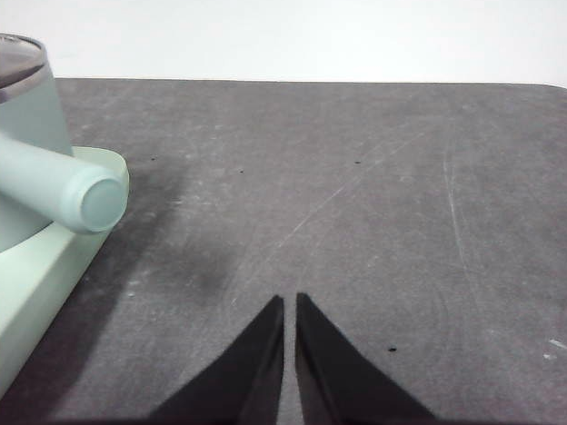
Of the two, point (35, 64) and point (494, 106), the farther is point (494, 106).
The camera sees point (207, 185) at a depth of 40.2 cm.
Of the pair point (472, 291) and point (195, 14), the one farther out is point (195, 14).
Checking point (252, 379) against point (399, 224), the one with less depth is point (252, 379).
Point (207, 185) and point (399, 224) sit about 18.5 cm from each other.
